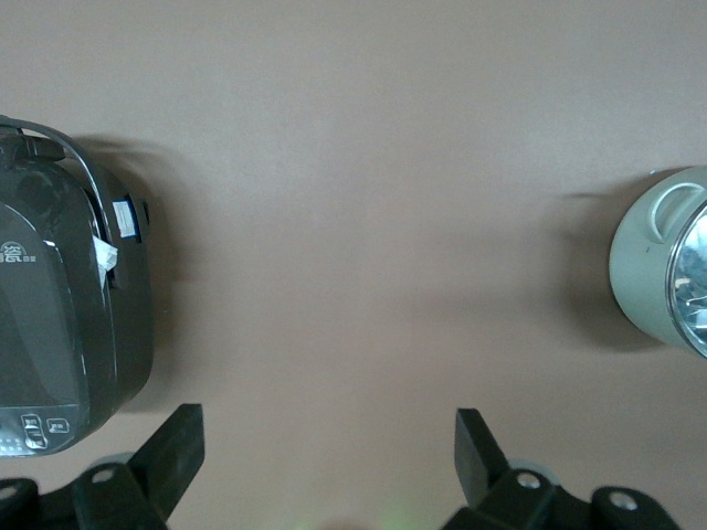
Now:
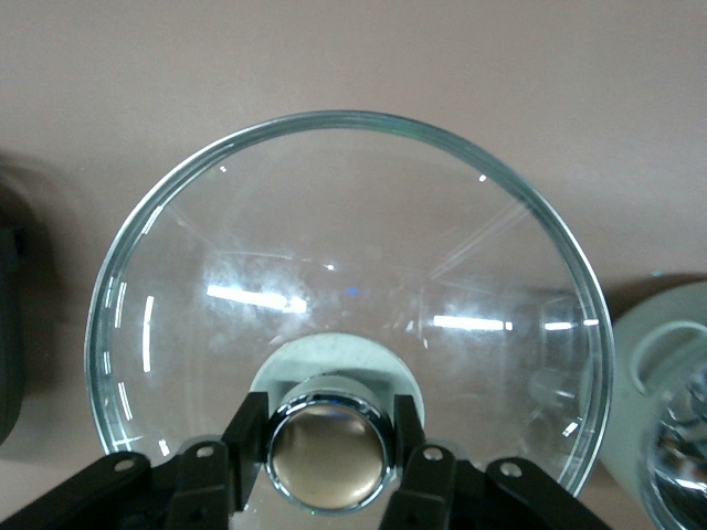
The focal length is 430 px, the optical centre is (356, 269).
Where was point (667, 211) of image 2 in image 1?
[653, 122]
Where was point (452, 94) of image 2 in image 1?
[484, 53]
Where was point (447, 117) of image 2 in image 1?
[483, 71]
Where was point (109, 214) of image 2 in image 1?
[216, 181]
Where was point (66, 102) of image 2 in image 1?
[176, 93]
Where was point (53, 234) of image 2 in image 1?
[168, 205]
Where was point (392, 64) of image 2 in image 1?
[437, 35]
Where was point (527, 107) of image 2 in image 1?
[541, 56]
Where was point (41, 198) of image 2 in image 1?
[156, 175]
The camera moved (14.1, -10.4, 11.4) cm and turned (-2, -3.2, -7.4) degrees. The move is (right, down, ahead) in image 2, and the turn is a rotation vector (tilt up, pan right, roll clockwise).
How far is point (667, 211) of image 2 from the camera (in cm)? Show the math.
Same point in image 1: (653, 122)
Lens distortion: small
Without the rotation = (653, 122) rotated by (2, 3.2, 7.4) degrees = (712, 142)
Shift in y = 142 - 211 = -69 px
Pixels from centre = 142 - 269 = -127 px
Depth = (focal length * move down - pixels from centre * move ahead) / shift = (430 * (-10.4) - (-127) * 11.4) / (-69) = (-4472 - (-1447.8)) / (-69) = -3024.2 / (-69) = 43.8 cm
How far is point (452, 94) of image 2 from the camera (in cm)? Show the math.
Same point in image 1: (484, 53)
Lens distortion: small
Without the rotation = (484, 53) rotated by (2, 3.2, 7.4) degrees = (542, 50)
Shift in x = 542 - 452 = 90 px
Pixels from centre = 542 - 356 = 186 px
Depth = (focal length * move right - pixels from centre * move ahead) / shift = (430 * 14.1 - 186 * 11.4) / 90 = (6063 - 2120.4) / 90 = 3942.6 / 90 = 43.8 cm
